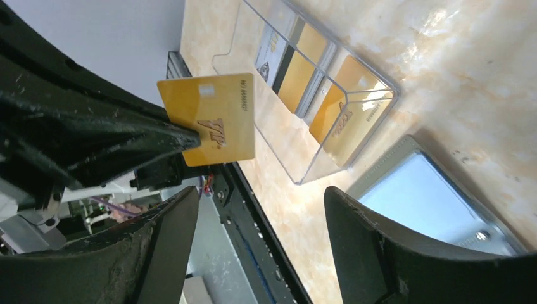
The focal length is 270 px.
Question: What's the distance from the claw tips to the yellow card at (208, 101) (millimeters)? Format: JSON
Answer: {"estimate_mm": 63}

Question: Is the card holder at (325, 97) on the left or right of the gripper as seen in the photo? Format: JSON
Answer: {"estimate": "right"}

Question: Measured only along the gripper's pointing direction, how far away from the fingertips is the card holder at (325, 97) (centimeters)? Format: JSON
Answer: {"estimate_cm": 13.2}

